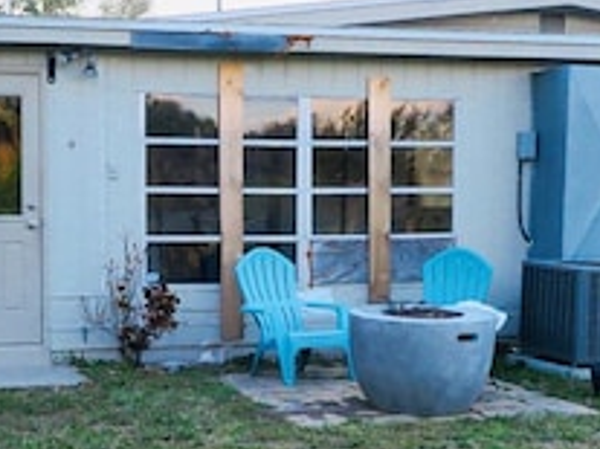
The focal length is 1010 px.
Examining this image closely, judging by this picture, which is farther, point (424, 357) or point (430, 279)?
point (430, 279)

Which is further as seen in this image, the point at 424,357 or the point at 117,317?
the point at 117,317

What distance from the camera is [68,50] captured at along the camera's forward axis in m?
6.59

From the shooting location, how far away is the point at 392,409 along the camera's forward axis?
18.9ft

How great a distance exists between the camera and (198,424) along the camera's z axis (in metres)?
5.32

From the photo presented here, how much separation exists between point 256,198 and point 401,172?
112cm

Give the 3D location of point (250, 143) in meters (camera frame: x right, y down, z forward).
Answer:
(-0.36, -0.58, 7.16)

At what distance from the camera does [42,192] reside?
6666 millimetres

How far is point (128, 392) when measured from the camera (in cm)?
599

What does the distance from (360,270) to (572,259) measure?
1.48m

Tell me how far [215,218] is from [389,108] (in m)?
1.51

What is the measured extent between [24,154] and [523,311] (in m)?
3.64

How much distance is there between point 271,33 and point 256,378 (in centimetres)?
231

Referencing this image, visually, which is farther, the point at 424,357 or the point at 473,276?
the point at 473,276

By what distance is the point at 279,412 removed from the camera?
5688 mm

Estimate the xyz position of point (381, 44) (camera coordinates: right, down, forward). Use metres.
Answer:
(0.55, -1.26, 7.12)

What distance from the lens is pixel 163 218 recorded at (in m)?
7.02

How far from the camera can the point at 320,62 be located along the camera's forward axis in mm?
7254

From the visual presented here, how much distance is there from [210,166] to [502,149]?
2257mm

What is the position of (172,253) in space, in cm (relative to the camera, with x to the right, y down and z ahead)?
(-90, 20, 706)

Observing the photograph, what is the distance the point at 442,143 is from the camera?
7.64 metres
